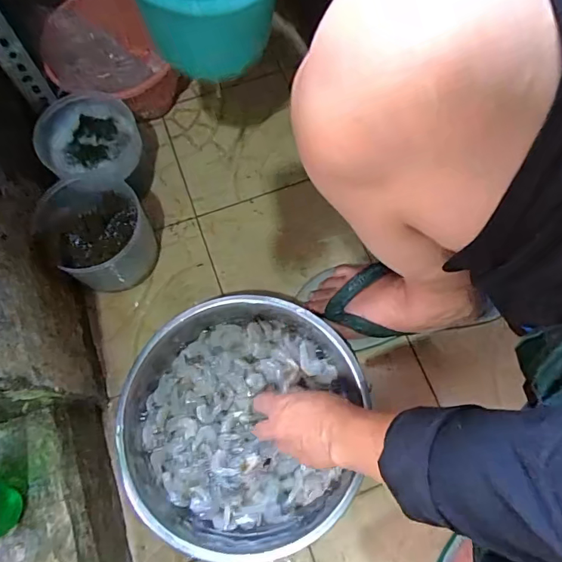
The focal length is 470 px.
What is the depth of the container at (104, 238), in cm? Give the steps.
Endpoints: (34, 232), (155, 233)
Real size ≈ 14.9 cm
Size in pixels = √((155 - 34)² + (233 - 232)²) = 121 px
Distance = focal length · real size / size in pixels = 470 · 14.9 / 121 = 57.9 cm
